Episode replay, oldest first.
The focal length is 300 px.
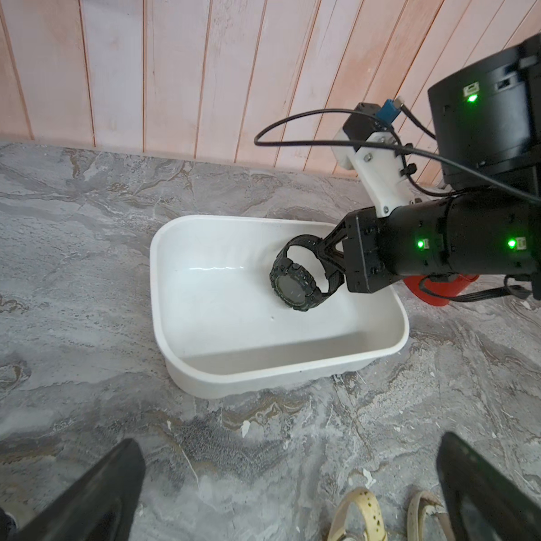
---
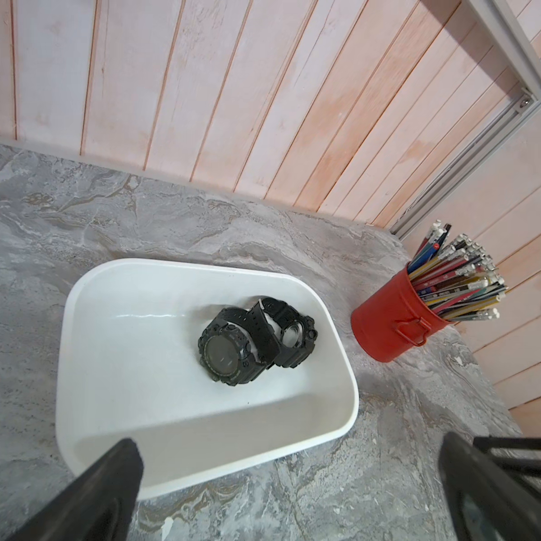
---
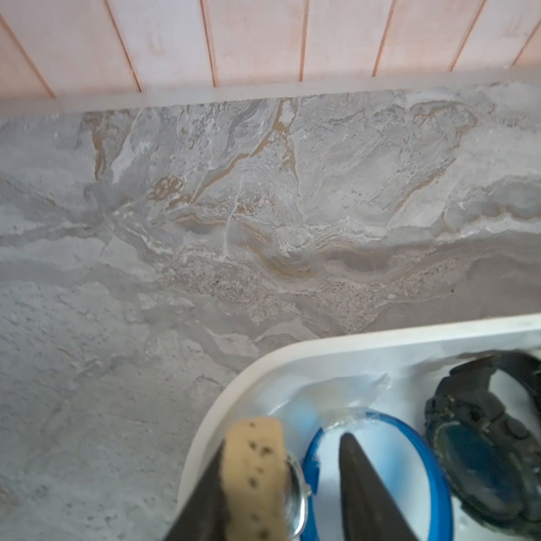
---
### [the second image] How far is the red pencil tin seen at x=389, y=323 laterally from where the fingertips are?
Right 5.2 inches.

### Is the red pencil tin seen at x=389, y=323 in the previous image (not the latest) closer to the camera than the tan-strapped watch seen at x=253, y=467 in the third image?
Nope.

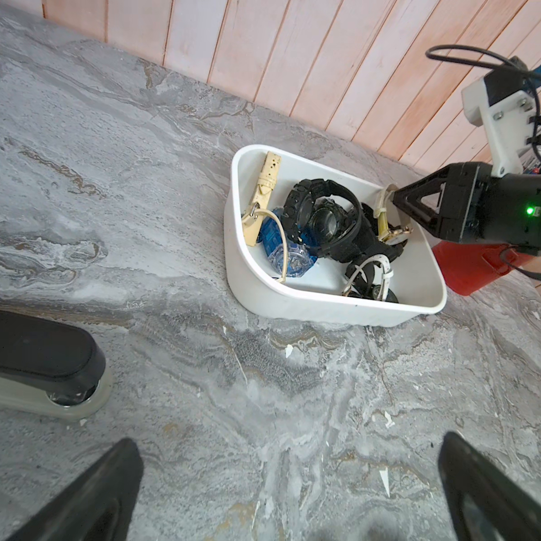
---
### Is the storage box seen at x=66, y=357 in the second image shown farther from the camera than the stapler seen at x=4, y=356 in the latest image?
Yep.

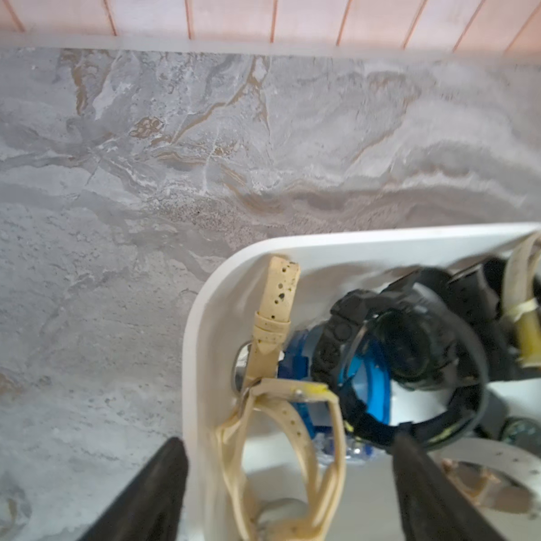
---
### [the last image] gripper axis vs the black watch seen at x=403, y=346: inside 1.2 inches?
Nope.

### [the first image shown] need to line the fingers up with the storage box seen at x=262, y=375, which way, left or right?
Left.

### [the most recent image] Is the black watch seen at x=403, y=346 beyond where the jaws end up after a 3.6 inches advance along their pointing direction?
Nope.

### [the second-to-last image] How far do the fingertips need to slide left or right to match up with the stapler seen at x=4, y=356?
Left 5.2 inches.

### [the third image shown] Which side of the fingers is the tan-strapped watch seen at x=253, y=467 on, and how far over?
Left 0.4 inches.

